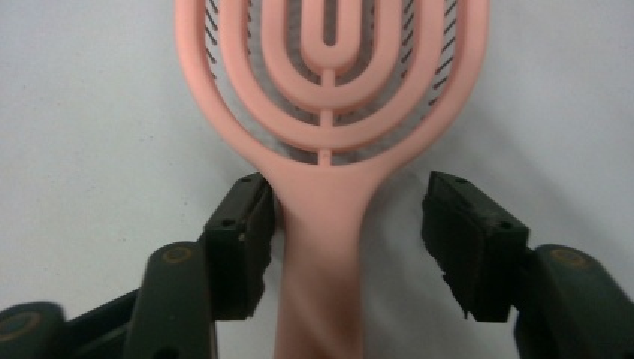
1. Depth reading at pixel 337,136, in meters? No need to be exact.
0.08 meters.
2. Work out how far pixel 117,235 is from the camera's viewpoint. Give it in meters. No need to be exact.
0.11 meters.
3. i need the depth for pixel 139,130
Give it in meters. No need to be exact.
0.11 meters.
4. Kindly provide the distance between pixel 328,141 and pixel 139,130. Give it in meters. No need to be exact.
0.07 meters.
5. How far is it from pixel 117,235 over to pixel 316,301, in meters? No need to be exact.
0.07 meters.
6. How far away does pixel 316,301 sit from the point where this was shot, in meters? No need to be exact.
0.08 meters.
